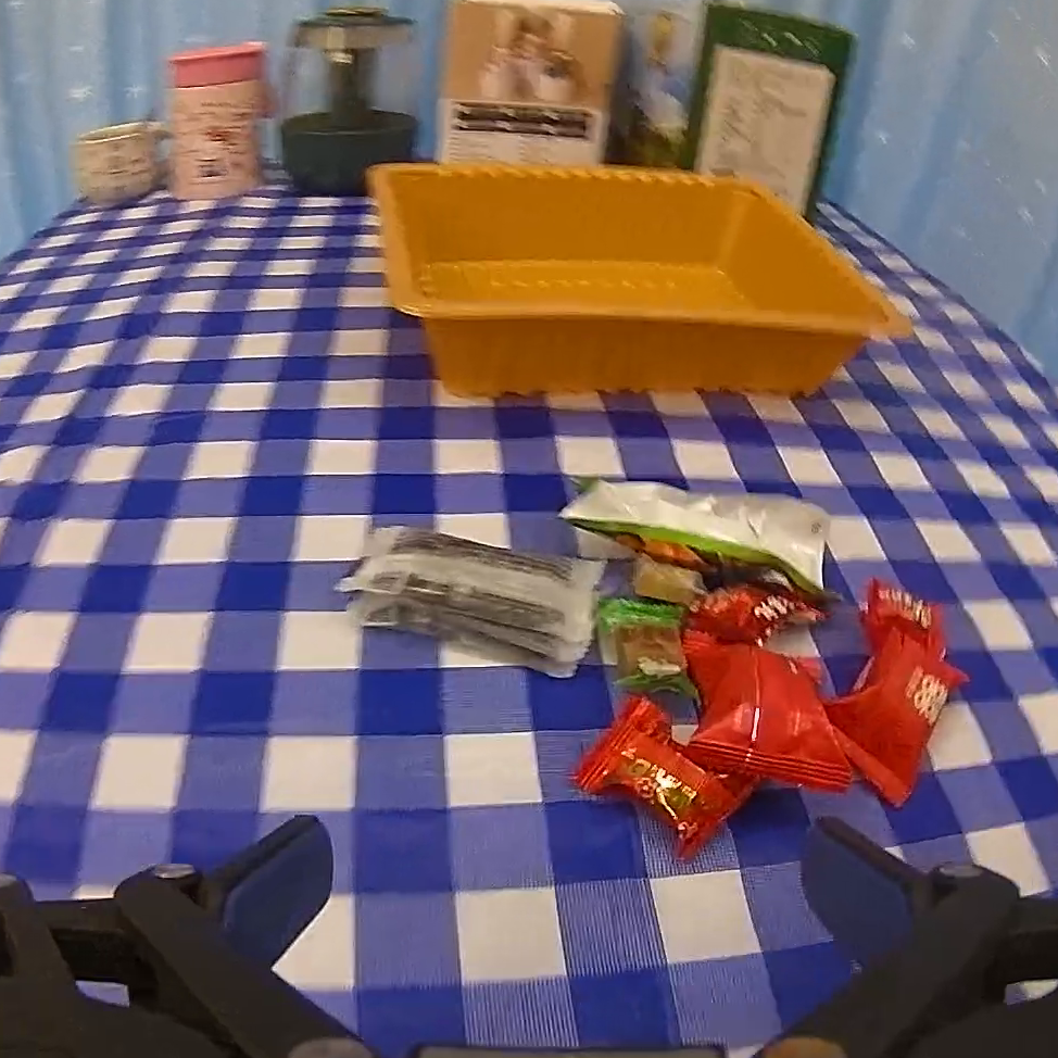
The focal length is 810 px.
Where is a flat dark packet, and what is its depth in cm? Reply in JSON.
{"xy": [470, 600], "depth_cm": 26.6}
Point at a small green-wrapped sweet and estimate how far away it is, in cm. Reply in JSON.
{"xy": [645, 645], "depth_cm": 27.2}
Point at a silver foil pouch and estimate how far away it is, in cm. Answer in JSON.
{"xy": [697, 519], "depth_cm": 30.8}
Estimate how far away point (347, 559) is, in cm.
30.1
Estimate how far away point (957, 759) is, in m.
0.268
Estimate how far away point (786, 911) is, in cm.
22.2
